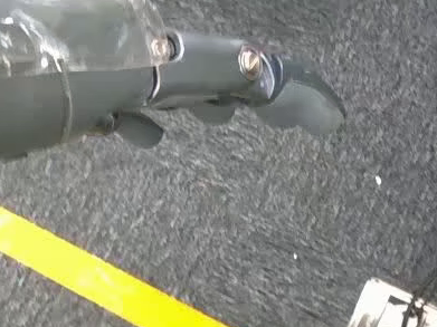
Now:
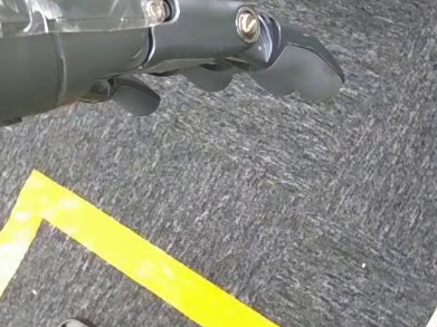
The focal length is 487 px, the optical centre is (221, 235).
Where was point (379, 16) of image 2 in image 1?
[291, 25]
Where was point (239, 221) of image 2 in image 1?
[174, 224]
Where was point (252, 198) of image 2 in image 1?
[185, 201]
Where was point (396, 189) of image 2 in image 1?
[319, 182]
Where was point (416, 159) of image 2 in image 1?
[335, 154]
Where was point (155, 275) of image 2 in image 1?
[95, 284]
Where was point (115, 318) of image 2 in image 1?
out of view
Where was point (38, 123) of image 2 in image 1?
out of view
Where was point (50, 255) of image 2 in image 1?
out of view
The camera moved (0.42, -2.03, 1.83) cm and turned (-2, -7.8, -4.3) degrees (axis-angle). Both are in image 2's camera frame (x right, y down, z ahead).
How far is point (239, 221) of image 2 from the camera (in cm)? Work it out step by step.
In image 1: (174, 224)
Lens distortion: small
Corrected for the turn = (174, 224) rotated by (2, 7.8, 4.3) degrees = (242, 206)
Shift in y = 206 − 221 = -15 px
Pixels from centre = 206 − 235 = -29 px
Depth = (focal length × move down − pixels from centre × move ahead) ÷ shift = (487 × (-2.03) − (-29) × 1.83) ÷ (-15) = (-988.61 − (-53.07)) ÷ (-15) = -935.54 ÷ (-15) = 62.4 cm
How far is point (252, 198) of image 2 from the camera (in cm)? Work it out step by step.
In image 1: (185, 201)
Lens distortion: small
Corrected for the turn = (185, 201) rotated by (2, 7.8, 4.3) degrees = (255, 184)
Shift in y = 184 − 198 = -14 px
Pixels from centre = 184 − 235 = -51 px
Depth = (focal length × move down − pixels from centre × move ahead) ÷ shift = (487 × (-2.03) − (-51) × 1.83) ÷ (-14) = (-988.61 − (-93.33)) ÷ (-14) = -895.28 ÷ (-14) = 63.9 cm
